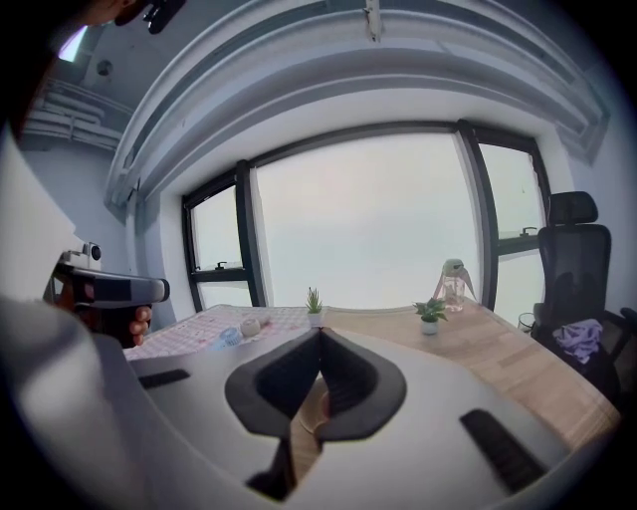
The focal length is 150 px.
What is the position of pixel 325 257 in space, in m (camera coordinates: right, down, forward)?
(0.033, 0.016, 0.998)

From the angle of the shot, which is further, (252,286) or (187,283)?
(187,283)

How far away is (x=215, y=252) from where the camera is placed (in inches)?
50.37

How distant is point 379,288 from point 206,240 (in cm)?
162.3

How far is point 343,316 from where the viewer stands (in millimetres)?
578

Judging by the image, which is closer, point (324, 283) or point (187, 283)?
point (324, 283)

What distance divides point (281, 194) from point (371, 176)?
65.1cm

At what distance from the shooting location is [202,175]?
105.2 centimetres

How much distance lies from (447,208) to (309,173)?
95.2cm

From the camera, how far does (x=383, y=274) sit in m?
0.903

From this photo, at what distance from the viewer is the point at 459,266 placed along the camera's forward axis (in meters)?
0.403

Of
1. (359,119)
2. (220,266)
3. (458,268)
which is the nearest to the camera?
(458,268)

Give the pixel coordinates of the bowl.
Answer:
(310, 407)

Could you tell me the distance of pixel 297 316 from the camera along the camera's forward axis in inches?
24.66

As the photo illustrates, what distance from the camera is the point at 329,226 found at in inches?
38.32

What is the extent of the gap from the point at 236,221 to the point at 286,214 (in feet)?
1.565

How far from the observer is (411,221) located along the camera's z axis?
83.1 centimetres

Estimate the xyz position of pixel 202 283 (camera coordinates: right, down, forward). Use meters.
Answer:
(-1.246, 0.297, 1.327)
